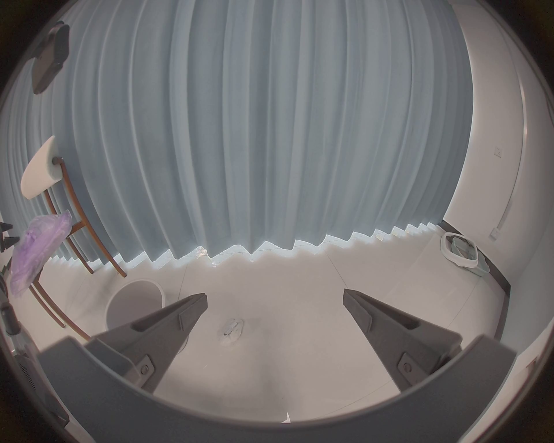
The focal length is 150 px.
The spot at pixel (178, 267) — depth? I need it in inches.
About 27.6 inches from the camera.

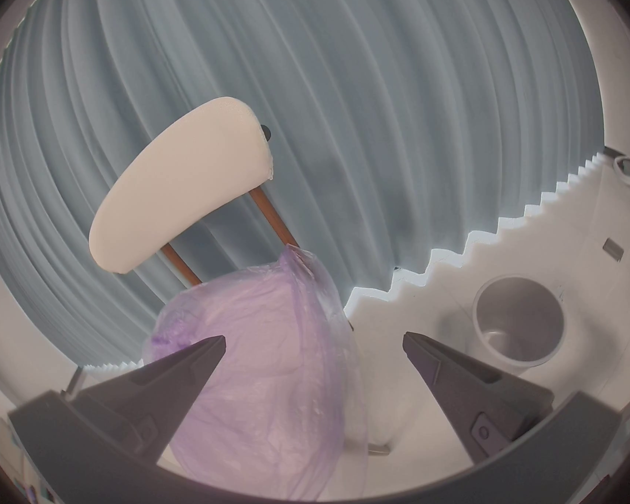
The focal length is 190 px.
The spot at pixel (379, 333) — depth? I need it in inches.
About 25.2 inches from the camera.

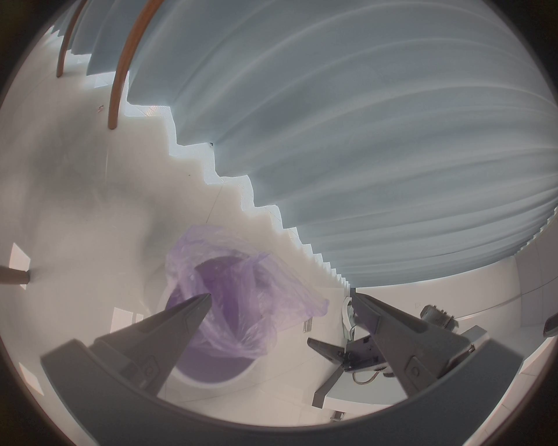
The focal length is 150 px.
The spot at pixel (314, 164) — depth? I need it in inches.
About 17.4 inches from the camera.

